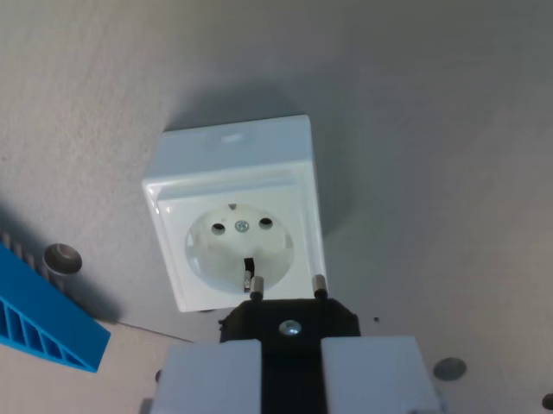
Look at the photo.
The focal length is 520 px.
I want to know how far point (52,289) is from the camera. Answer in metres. Looks like 0.254 metres.
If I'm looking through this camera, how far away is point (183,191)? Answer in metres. About 0.187 metres.
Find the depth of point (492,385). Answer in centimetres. Looks like 29.5 centimetres.
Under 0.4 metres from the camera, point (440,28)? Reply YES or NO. YES
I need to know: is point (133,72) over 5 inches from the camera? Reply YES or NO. YES
